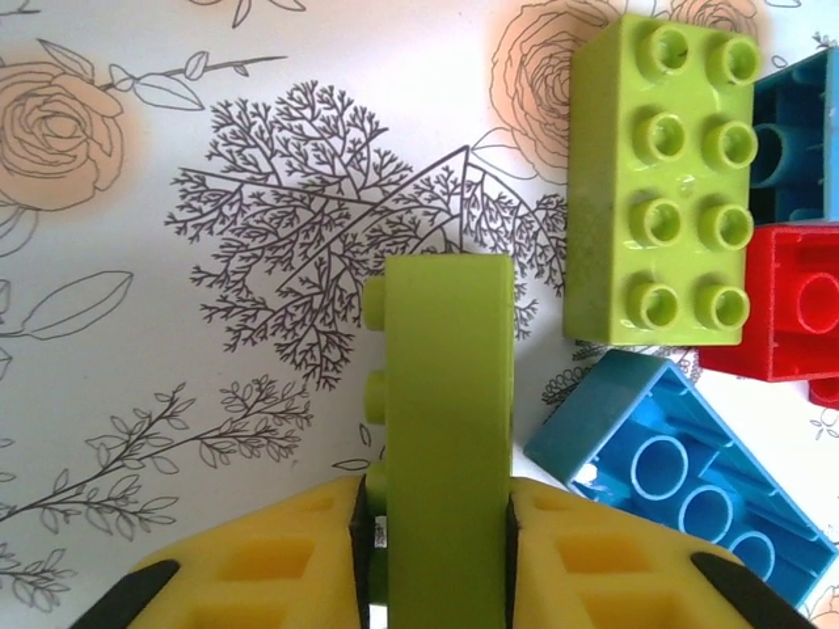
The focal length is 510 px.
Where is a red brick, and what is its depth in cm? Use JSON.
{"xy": [787, 302], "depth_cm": 10.6}
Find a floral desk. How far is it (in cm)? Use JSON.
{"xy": [197, 262], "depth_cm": 9.8}
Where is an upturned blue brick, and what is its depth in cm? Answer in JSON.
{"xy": [682, 465], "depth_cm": 10.1}
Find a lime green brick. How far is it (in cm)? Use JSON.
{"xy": [446, 393], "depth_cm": 8.0}
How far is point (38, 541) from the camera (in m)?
0.094
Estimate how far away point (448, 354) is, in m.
0.080
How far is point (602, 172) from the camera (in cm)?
10.1
